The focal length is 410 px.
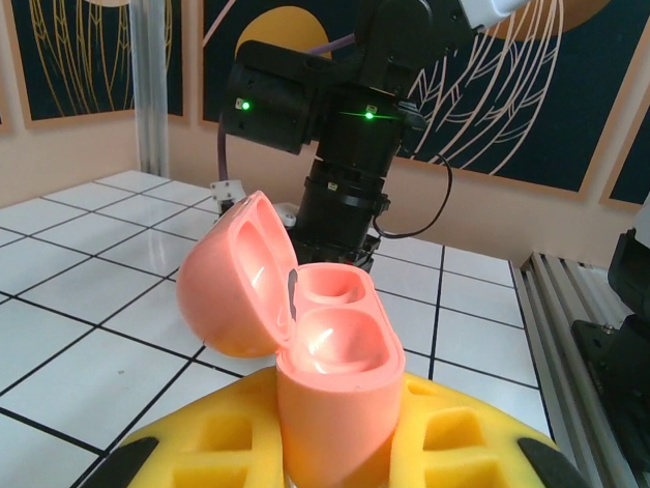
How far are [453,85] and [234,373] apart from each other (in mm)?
529

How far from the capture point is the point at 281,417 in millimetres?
68

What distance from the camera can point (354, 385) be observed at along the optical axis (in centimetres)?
6.0

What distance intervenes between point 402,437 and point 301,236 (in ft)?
0.793

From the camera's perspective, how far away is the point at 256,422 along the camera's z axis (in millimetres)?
68

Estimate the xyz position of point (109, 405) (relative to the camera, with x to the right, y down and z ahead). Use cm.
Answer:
(-15.8, 11.9, 29.7)

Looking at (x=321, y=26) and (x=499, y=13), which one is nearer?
(x=499, y=13)

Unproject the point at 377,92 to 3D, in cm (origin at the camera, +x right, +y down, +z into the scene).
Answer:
(3.4, -9.9, 26.8)

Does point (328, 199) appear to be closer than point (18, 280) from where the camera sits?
Yes

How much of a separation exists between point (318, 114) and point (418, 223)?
46.8 centimetres

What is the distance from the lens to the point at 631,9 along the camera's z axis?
1.756 ft

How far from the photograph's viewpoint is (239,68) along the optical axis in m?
0.275

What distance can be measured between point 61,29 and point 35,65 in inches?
2.75

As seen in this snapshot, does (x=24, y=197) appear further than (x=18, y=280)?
Yes

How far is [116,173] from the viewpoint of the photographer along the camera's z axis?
29.74 inches

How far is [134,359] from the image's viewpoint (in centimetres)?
34.3

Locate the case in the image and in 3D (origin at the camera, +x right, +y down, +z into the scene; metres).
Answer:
(336,378), at (0.002, 0.020, 0.062)

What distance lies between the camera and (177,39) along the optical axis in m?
0.730
